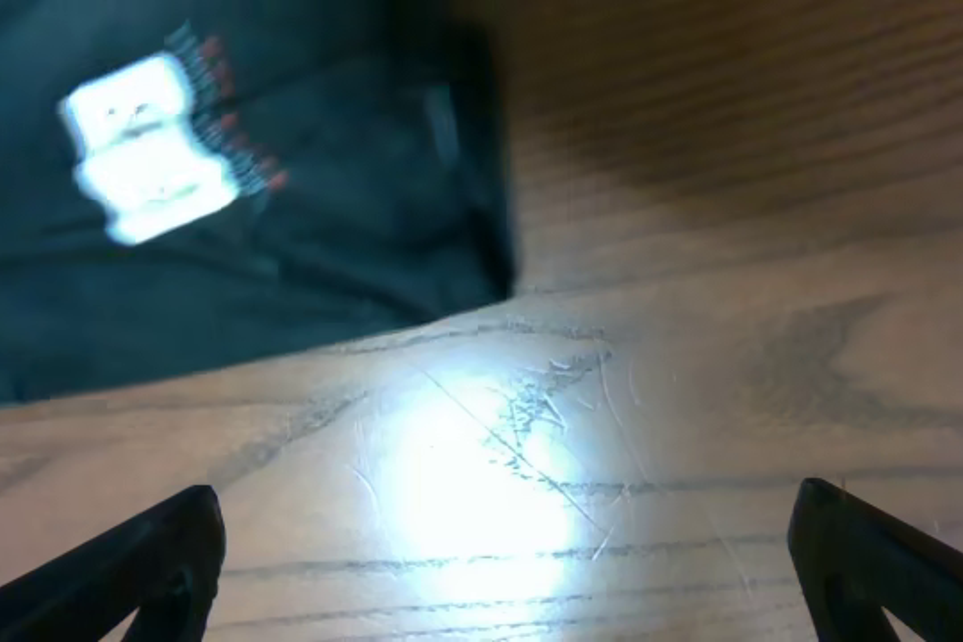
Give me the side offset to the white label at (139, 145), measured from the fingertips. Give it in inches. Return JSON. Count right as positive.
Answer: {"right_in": -4}
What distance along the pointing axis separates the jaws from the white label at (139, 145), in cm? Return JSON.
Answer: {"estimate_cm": 11}
